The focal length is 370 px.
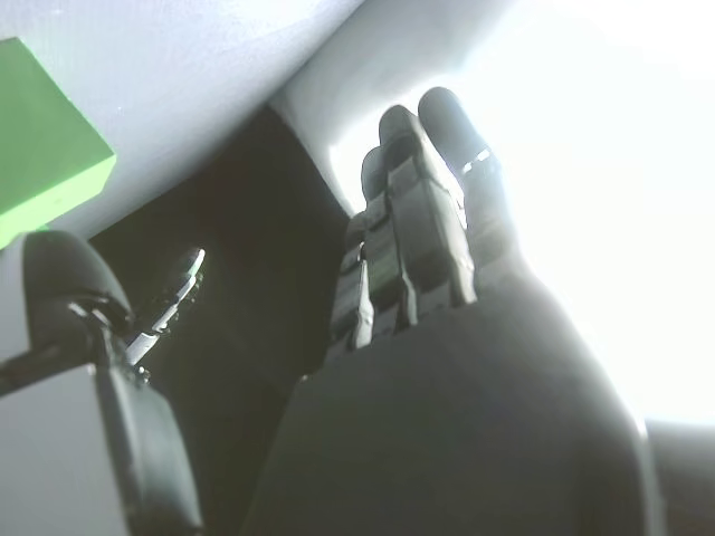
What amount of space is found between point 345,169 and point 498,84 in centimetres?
29.9

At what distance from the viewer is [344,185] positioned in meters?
0.68

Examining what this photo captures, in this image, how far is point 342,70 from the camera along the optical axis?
51.4 cm

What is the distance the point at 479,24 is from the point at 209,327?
827 mm

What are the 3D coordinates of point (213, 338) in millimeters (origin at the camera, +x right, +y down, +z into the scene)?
(-413, 132, 903)

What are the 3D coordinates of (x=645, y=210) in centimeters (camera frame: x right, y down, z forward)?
(30.5, -8.7, 42.5)

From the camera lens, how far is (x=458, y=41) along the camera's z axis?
42.0cm

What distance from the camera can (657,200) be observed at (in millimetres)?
412

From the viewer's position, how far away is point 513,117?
0.45 m

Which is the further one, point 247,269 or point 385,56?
point 247,269

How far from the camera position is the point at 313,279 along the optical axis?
0.91m

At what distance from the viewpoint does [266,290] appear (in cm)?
90.7

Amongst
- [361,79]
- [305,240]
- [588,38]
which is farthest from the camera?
[305,240]

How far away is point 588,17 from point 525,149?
0.14m

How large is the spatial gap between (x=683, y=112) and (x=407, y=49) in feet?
1.01

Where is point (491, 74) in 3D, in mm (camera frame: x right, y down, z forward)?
(127, -247, 429)

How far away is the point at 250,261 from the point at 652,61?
81.6cm

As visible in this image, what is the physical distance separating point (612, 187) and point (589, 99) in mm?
104

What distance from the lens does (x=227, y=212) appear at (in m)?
0.88

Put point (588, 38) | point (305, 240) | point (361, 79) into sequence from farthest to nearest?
point (305, 240), point (361, 79), point (588, 38)

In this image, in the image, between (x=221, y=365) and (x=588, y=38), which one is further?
(x=221, y=365)

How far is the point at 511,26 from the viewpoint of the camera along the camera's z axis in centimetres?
38.5
